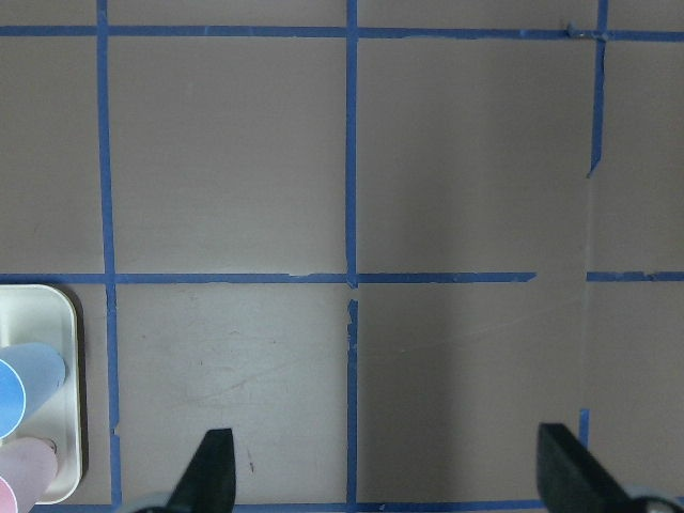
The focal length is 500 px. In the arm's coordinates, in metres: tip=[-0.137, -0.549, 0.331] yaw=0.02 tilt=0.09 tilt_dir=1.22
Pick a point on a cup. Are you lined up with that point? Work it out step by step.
Cup: at (32, 368)
Spot straight below the gripper: (349, 306)
Offset right in the image ≈ -0.284 m
Offset up in the image ≈ -0.041 m
Image right, in the arm's axes = (cos(yaw), sin(yaw)) = (cos(0.02), sin(0.02)) = (1.000, 0.020)
Image up, in the arm's axes = (-sin(yaw), cos(yaw)) = (-0.020, 1.000)
Move = offset right · image right + offset up · image up = -0.284 · (1.000, 0.020) + (-0.041) · (-0.020, 1.000) = (-0.283, -0.047) m
New position = tip + move = (-0.137, -0.549) + (-0.283, -0.047) = (-0.420, -0.596) m
Distance to move = √((-0.283)² + (-0.047)²) = 0.287 m
Lined up (within 0.02 m)? 0.287 ≥ 0.02, so no
